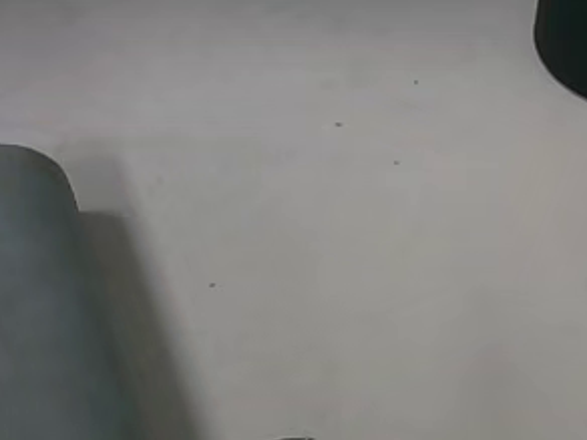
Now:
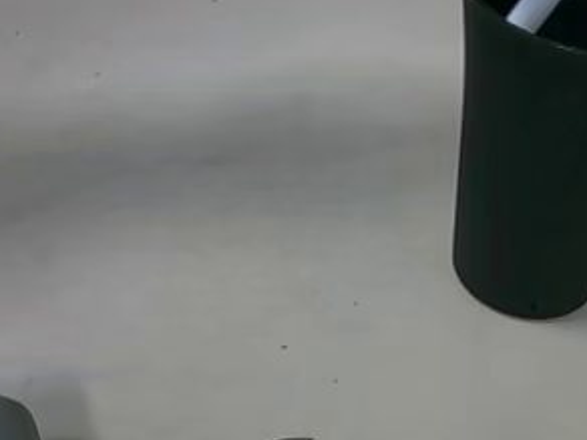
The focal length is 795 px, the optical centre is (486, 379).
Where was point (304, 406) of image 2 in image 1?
[365, 188]
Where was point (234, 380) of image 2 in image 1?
[287, 155]
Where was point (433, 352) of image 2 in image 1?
[507, 139]
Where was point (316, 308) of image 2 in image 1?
[378, 83]
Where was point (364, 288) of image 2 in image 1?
[431, 65]
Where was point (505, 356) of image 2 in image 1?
out of view
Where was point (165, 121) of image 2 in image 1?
out of view
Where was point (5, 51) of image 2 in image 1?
out of view
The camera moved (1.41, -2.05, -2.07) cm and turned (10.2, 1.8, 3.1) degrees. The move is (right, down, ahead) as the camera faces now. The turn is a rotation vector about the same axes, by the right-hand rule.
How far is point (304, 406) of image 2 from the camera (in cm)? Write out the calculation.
Match in image 1: (365, 188)
Lens distortion: small
Corrected for the turn = (365, 188) rotated by (-10.2, -1.8, -3.1) degrees = (336, 340)
Shift in y = 340 − 406 = -66 px
Pixels from centre = 340 − 379 = -39 px
Depth = (focal length × move down − pixels from centre × move ahead) / shift = (795 × (-2.05) − (-39) × (-2.07)) / (-66) = (-1629.75 − 80.73) / (-66) = -1710.48 / (-66) = 25.9 cm
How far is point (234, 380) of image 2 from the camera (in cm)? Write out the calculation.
Match in image 1: (287, 155)
Lens distortion: small
Corrected for the turn = (287, 155) rotated by (-10.2, -1.8, -3.1) degrees = (259, 312)
Shift in y = 312 − 380 = -68 px
Pixels from centre = 312 − 379 = -67 px
Depth = (focal length × move down − pixels from centre × move ahead) / shift = (795 × (-2.05) − (-67) × (-2.07)) / (-68) = (-1629.75 − 138.69) / (-68) = -1768.44 / (-68) = 26.0 cm
